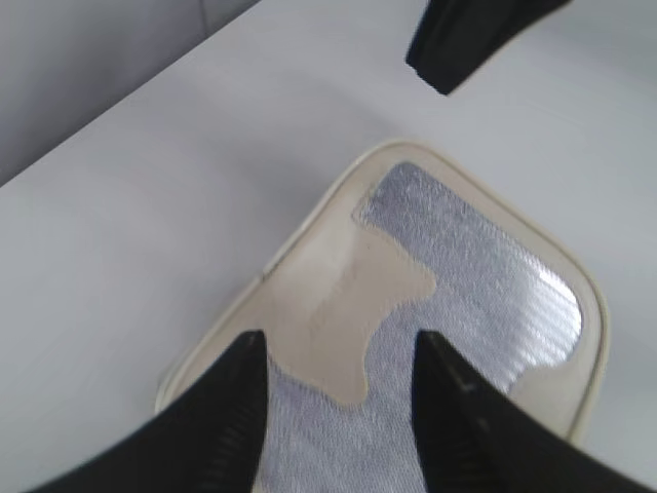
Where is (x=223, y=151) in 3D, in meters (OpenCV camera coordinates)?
(-0.090, -0.067, 0.432)

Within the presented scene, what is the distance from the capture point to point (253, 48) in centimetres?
49.0

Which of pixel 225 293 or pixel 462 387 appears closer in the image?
pixel 462 387

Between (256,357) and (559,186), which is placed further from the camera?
(559,186)

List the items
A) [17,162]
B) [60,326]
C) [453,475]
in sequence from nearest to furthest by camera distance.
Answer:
1. [453,475]
2. [60,326]
3. [17,162]

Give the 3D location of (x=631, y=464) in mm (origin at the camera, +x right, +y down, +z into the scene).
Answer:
(198, 154, 332)

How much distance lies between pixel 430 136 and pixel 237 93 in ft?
0.59

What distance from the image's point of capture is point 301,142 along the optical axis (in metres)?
0.44

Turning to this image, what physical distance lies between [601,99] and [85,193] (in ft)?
1.53

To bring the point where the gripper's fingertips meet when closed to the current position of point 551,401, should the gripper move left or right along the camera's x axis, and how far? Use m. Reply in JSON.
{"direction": "right", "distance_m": 0.150}

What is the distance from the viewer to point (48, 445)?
32.0cm

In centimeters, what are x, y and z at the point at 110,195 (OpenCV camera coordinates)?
(-17.7, -2.8, 41.2)

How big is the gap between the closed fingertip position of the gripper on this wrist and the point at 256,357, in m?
0.03

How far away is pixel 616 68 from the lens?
500mm

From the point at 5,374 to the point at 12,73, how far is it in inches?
9.60

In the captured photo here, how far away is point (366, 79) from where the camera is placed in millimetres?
477

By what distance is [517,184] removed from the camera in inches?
16.89

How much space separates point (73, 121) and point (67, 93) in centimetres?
3.0

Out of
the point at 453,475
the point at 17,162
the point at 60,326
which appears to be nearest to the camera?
the point at 453,475

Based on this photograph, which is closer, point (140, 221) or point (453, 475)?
point (453, 475)

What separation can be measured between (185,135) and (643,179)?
397mm

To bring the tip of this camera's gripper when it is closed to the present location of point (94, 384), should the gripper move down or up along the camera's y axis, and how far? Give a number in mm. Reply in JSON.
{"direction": "down", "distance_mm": 68}

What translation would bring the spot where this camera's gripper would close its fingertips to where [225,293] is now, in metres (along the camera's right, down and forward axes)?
(-0.079, 0.011, 0.252)

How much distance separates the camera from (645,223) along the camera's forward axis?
418mm

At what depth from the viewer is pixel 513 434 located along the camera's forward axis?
7.6 centimetres

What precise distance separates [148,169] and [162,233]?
0.208ft

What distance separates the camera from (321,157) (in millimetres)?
433
